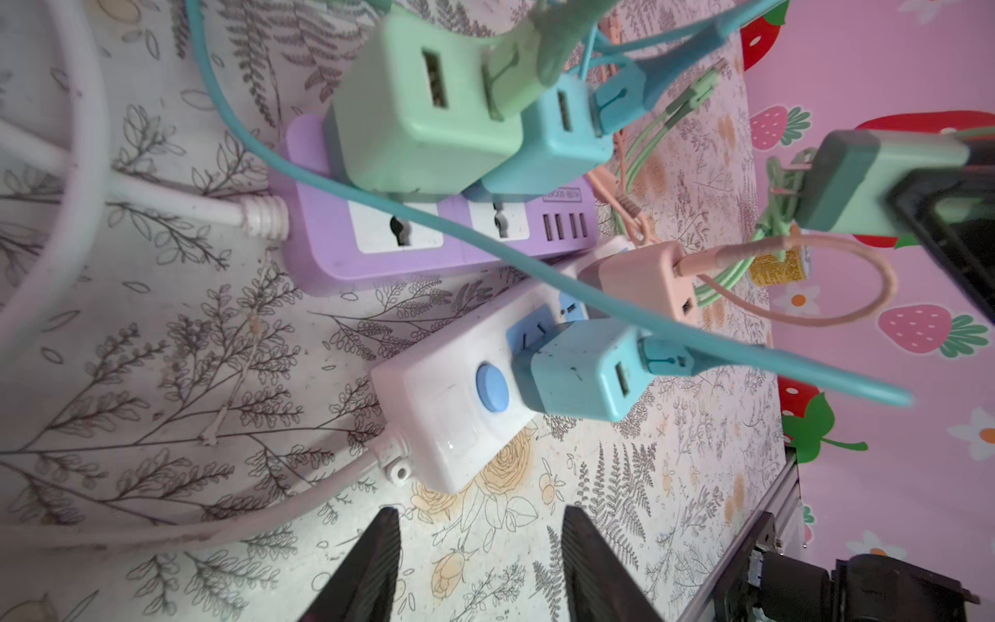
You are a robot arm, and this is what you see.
Question: Break down the path from the hand to the plug at x=416, y=135 into its three gripper-frame parts. (in mm) Roughly is fine.
Answer: Head 14 mm left, 89 mm up and 26 mm forward.

Question: How far ahead of your fingertips is the purple power strip at x=329, y=266, counting only the way the gripper faces? (in mm) Roughly is fine.
Answer: The purple power strip at x=329, y=266 is 42 mm ahead.

Question: How far is the white power strip at x=454, y=435 in front of your fingers, counting only the direction they point? (in mm) Roughly is fine.
Answer: 38 mm or so.

Question: I'm aiming for the purple power strip at x=329, y=266: left or right from here?
Answer: Left, judging by the image.

